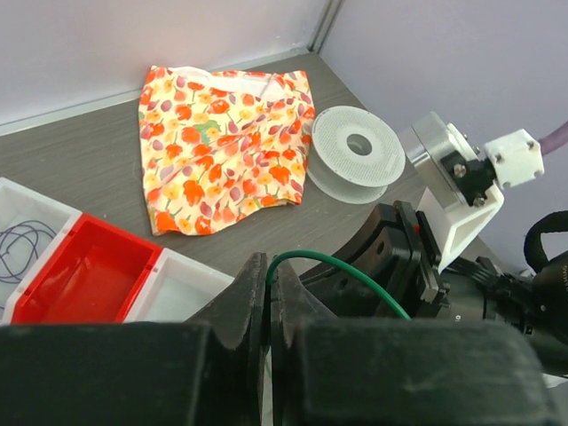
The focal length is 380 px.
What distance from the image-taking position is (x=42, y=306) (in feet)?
1.615

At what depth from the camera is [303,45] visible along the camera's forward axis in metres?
0.992

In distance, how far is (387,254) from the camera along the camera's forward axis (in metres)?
0.205

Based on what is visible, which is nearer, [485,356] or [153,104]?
[485,356]

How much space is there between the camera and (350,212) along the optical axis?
760mm

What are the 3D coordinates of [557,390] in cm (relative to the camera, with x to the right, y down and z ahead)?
(48.9, 31.8, 69.1)

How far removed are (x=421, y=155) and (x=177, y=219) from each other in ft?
1.560

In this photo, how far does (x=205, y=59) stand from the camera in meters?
0.823

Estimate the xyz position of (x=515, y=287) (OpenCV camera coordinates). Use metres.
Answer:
(0.138, 0.045, 0.231)

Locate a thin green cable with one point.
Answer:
(358, 274)

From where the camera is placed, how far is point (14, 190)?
0.509 meters

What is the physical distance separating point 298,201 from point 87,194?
1.174ft

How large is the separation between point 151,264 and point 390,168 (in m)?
0.482

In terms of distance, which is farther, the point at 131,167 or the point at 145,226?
the point at 131,167

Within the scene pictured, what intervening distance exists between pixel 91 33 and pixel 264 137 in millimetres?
337

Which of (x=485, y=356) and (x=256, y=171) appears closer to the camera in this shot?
(x=485, y=356)

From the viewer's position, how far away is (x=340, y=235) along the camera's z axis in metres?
0.726

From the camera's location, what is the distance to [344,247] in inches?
10.05
